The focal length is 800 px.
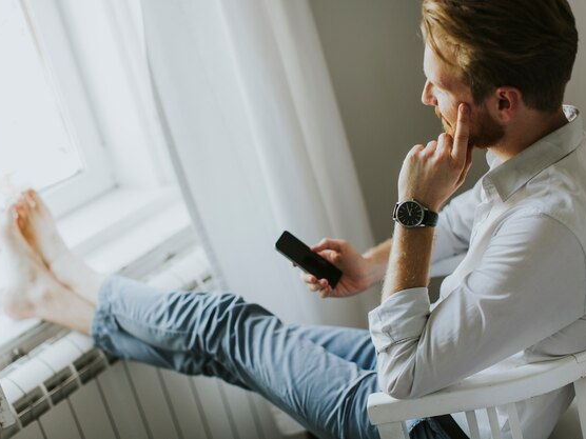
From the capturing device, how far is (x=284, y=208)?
1.75m

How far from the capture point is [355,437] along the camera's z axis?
4.26ft

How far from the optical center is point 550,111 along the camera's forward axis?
3.79 ft

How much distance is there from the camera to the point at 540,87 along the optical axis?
1116 mm

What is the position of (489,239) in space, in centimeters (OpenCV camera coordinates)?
(28, 3, 116)

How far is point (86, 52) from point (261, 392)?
104 centimetres

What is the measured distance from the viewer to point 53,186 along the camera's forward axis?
6.77 feet

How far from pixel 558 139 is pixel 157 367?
0.99 meters

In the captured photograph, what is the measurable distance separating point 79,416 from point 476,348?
0.90 metres

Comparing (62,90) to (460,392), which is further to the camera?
(62,90)

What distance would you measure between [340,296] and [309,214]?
1.01 feet

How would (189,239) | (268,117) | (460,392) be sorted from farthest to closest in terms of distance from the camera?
1. (189,239)
2. (268,117)
3. (460,392)

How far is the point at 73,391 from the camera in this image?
1609 millimetres

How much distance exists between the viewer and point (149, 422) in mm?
1722

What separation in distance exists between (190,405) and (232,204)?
0.47 meters

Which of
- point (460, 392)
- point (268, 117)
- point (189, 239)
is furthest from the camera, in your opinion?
point (189, 239)

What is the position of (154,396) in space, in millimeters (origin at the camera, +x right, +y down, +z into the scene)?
(-303, 387, 1740)

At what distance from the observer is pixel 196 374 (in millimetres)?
1598

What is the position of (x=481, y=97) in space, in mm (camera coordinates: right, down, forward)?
(268, -174, 1140)

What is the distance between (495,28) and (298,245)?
529 mm

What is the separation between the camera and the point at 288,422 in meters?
1.88

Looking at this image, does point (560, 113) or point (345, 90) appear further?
point (345, 90)

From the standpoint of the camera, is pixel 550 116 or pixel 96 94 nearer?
pixel 550 116
